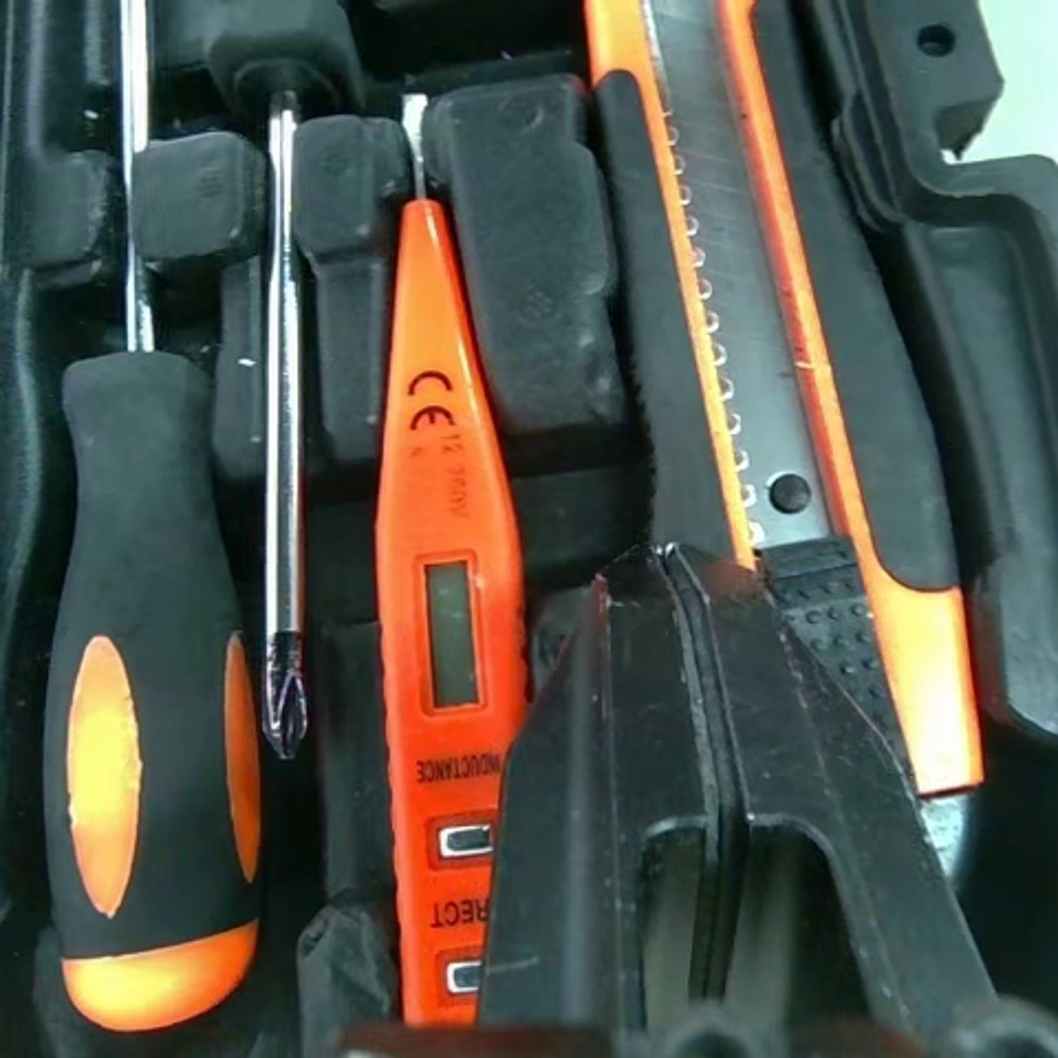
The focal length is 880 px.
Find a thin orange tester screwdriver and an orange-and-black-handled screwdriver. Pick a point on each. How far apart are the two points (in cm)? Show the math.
Thin orange tester screwdriver: pixel (452, 598), depth ≈ 10.3 cm
Orange-and-black-handled screwdriver: pixel (142, 748), depth ≈ 10.0 cm
Gap across the image ≈ 3.9 cm
Depth gap = 10.3 - 10.0 = 0.3 cm
Straight-line distance = sqrt(gap across the image^2 + depth gap^2) = sqrt(3.9^2 + 0.3^2) = 3.9 cm
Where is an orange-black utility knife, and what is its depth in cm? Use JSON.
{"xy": [774, 333], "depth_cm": 11.2}
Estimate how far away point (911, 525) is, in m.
0.10
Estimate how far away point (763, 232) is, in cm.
11.5
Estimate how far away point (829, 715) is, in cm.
6.8
